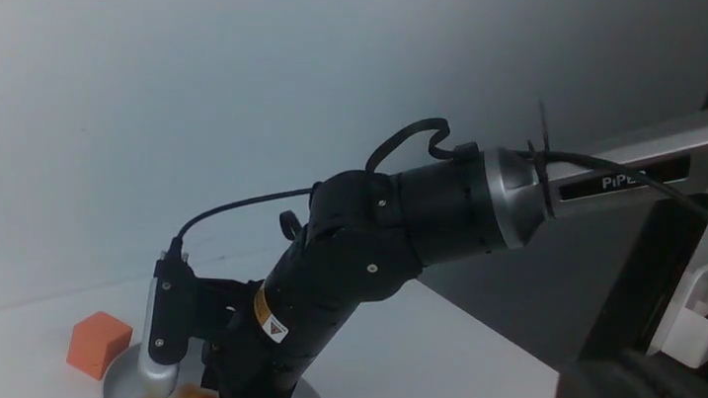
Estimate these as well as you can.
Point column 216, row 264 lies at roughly 96 cm from the camera.
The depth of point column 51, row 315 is 79 cm.
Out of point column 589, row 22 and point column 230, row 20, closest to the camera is point column 230, row 20.
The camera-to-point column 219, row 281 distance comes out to 62 cm.
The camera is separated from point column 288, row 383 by 60 cm.
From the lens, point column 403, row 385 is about 91 cm away.
